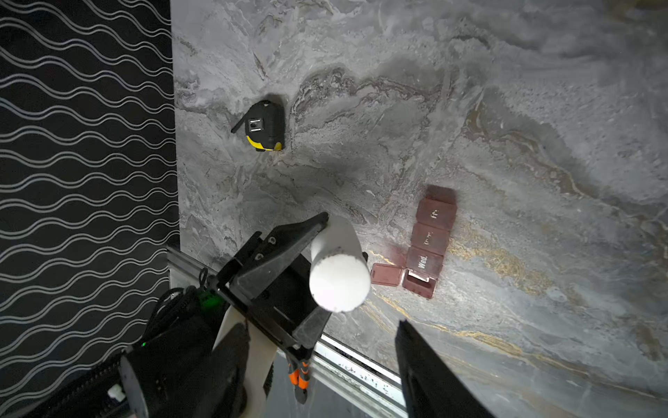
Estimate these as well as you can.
Input: Answer left or right: which side of the hand is the containers seen at column 430, row 239 on in the photo?
Output: Right.
Input: Considering the location of the lid seen at column 386, row 275, what displacement along the camera's left/right, up/down and forward/back would the containers seen at column 430, row 239 need to reach it?
Output: 4.4 centimetres left, then 4.8 centimetres down, then 2.5 centimetres forward.
